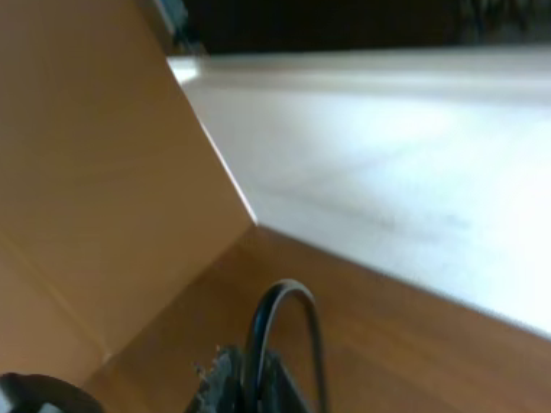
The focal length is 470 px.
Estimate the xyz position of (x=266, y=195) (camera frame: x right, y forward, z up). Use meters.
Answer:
(-0.019, 0.971, 0.023)

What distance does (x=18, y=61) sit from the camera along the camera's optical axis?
0.690 meters

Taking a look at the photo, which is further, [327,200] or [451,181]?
[327,200]

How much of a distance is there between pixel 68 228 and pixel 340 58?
54.1cm

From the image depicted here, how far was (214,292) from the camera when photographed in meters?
0.966

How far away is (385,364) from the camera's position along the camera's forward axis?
70.7 cm

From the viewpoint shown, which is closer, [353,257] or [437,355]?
[437,355]

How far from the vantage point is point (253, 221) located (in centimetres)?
110.0

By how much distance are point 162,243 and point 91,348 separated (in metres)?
0.241

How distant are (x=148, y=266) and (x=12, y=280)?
0.251 m

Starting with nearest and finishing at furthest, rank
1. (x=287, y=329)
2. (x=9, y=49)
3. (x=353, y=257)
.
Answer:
(x=9, y=49), (x=287, y=329), (x=353, y=257)

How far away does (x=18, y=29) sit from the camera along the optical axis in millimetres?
677

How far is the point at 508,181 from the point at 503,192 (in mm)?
19

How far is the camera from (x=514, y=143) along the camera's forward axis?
0.488 metres

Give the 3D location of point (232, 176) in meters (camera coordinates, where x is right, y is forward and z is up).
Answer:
(-0.095, 1.018, 0.065)

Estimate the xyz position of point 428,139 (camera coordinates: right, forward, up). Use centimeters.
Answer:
(18.2, 56.5, 8.0)

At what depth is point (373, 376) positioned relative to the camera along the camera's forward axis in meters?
0.699

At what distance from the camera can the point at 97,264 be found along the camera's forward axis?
33.88 inches

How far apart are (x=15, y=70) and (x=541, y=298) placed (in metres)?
0.806

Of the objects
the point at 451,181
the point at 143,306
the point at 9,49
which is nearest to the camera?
the point at 451,181

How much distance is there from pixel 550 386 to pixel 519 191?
0.871ft

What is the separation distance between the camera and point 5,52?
0.675 m

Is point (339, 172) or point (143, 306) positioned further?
point (143, 306)
